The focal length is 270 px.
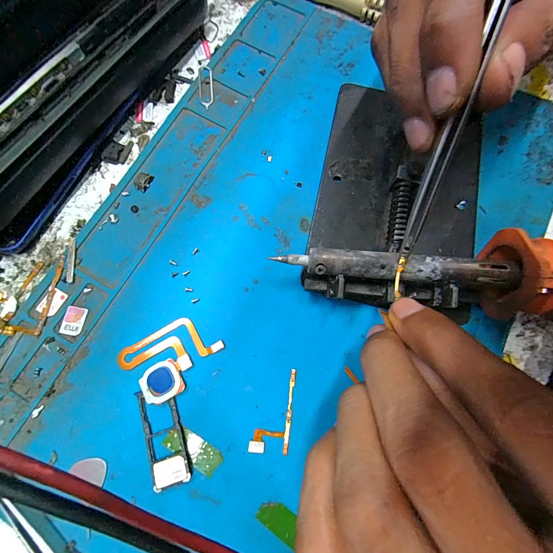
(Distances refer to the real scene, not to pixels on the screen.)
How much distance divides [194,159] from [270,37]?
0.093m

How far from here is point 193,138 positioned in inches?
5.66

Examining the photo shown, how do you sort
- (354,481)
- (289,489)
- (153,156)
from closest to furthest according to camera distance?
(354,481)
(289,489)
(153,156)

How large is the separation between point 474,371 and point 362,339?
0.055 meters

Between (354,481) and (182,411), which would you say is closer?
(354,481)

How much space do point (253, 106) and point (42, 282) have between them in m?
0.139

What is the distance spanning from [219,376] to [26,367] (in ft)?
0.275

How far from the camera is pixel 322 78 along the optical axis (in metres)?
0.154

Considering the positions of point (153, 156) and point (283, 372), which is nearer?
point (283, 372)

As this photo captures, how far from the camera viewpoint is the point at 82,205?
13.6 cm

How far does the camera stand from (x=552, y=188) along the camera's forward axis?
0.139 metres

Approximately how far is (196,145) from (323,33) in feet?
0.350

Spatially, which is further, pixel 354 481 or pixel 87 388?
pixel 87 388

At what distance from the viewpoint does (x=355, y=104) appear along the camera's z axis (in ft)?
0.475

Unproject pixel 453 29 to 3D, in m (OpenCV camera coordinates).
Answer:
(0.045, -0.062, 0.068)

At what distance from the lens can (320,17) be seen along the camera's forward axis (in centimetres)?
16.5

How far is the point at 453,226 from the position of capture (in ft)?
0.436

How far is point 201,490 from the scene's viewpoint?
107 mm

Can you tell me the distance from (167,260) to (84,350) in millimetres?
53

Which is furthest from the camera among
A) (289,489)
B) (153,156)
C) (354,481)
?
(153,156)

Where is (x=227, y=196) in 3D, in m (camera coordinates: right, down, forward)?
(-0.025, -0.040, 0.136)

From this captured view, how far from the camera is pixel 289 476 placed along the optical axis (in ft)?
0.356

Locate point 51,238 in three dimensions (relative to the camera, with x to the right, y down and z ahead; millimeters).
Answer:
(-111, -19, 132)
